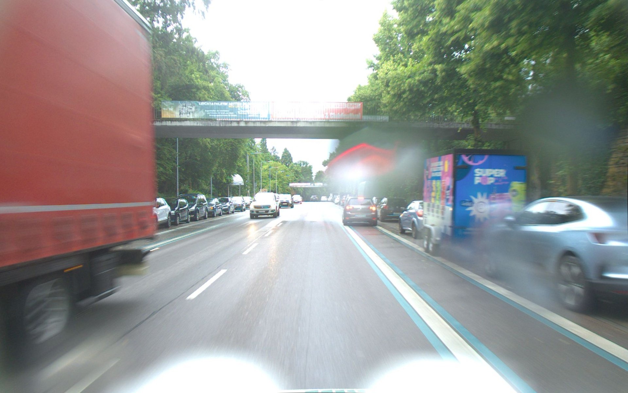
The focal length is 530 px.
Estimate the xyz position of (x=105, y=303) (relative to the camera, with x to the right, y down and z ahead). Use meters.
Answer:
(-2.56, 1.25, 6.31)

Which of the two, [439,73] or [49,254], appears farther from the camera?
[439,73]

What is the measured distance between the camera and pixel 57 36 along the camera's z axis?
515 cm

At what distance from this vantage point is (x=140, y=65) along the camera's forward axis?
25.1ft

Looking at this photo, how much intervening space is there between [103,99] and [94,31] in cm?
73

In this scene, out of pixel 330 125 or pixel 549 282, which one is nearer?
pixel 549 282

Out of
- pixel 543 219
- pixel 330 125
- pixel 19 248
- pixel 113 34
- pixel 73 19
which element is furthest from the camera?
pixel 330 125

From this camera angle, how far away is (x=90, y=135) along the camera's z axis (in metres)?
5.83

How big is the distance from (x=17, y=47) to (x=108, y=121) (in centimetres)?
197

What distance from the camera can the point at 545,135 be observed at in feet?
93.5

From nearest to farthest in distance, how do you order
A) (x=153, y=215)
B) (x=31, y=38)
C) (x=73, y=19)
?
(x=31, y=38) < (x=73, y=19) < (x=153, y=215)

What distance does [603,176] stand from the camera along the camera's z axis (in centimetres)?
2310

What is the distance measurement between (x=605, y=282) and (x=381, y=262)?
19.5ft

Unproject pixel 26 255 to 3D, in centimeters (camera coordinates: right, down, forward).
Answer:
(-245, 49, 443)

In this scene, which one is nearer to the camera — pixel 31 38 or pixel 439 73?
pixel 31 38

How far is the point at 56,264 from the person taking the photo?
500 centimetres

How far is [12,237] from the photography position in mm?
4242

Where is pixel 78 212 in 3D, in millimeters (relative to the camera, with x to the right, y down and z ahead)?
(-2483, 187, 5435)

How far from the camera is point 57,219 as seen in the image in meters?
4.97

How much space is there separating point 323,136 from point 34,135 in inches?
1040

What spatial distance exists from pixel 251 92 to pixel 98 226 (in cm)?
4614

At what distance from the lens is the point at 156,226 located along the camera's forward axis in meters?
8.08

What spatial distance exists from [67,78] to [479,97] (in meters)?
19.5
